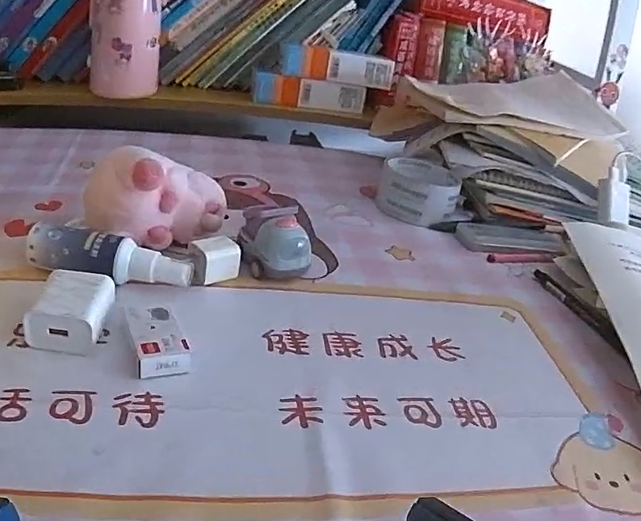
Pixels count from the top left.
Q1. how far apart the pink plush pig located at x=152, y=199 and the white mat located at x=233, y=405
A rough figure will do.
A1. 168 mm

Q2. Tell me how far into the scene the tape roll located at x=419, y=191 sits, measured from the camera. A rough figure will do.
A2. 572 mm

Q3. From the camera, how far is the dark spray bottle located at x=104, y=251? A rough figure will do.
A3. 375 mm

Q4. What distance separates point x=446, y=60 from the camera? A rough figure will do.
A4. 873 mm

Q5. At what distance from the camera does the grey toy car located at x=275, y=243 appear? A rough figure will do.
A5. 422 mm

Q6. Is the small white-and-red box located at x=158, y=340 located more distant from the camera compared to the pink plush pig located at x=152, y=199? Yes or no?
A6. no

Q7. Camera-to-point x=270, y=235 range? A rough figure will do.
A7. 424 mm

